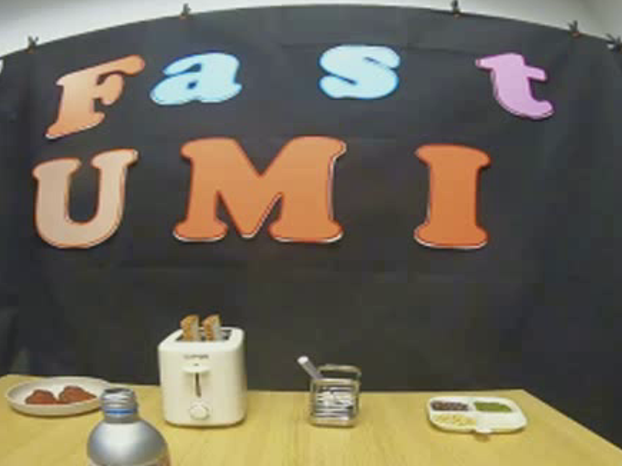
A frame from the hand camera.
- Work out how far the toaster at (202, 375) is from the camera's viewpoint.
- About 71.9 cm
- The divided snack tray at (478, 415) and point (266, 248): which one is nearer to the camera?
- The divided snack tray at (478, 415)
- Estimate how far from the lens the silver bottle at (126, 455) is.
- About 32.0 cm
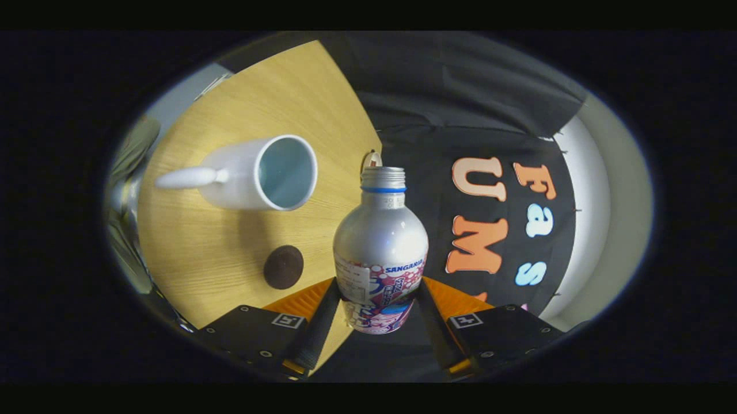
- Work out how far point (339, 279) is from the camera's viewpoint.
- About 12.4 cm
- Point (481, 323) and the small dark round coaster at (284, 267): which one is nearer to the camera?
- Point (481, 323)
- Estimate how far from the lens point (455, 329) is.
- About 6.3 cm
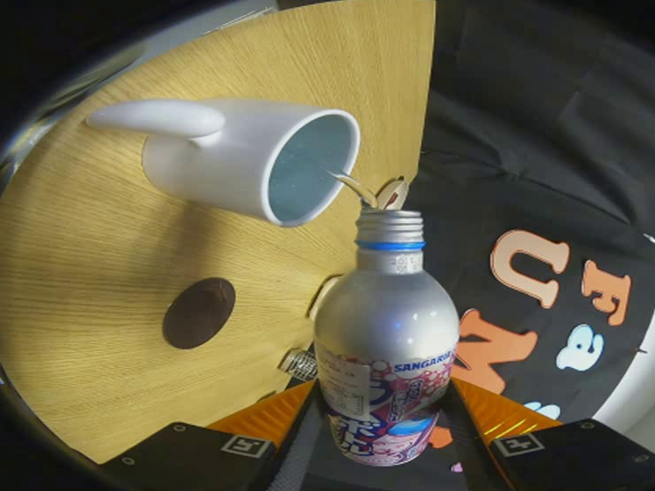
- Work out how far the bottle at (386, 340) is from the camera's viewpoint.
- About 9.7 cm
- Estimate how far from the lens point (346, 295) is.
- About 11.2 cm
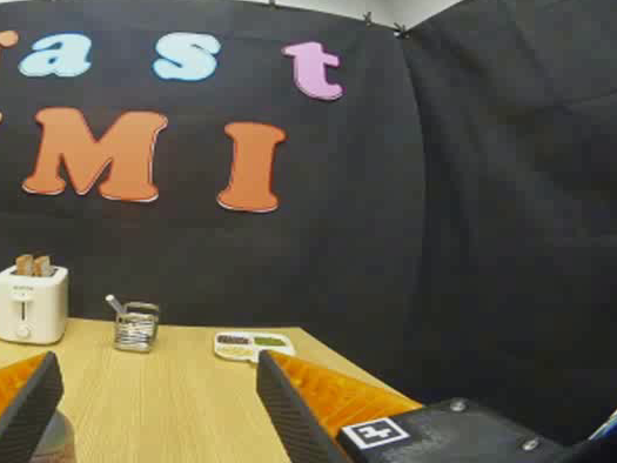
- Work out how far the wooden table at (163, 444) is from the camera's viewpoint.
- About 37.8 cm
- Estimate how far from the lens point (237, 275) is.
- About 101.4 cm
